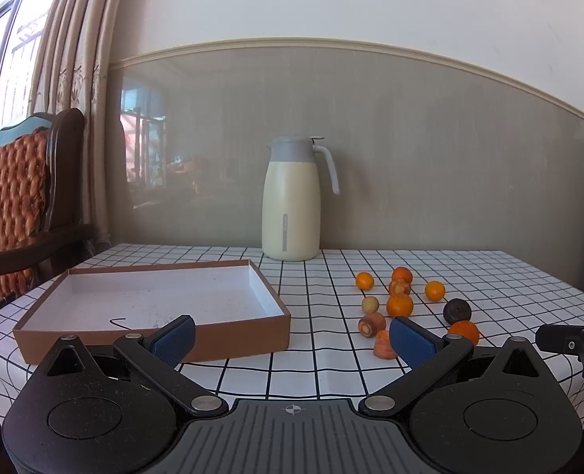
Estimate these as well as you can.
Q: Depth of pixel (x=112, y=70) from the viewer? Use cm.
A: 68.8 cm
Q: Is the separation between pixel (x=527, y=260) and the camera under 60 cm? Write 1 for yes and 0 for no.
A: 0
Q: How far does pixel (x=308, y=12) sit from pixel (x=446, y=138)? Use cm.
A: 53.7 cm
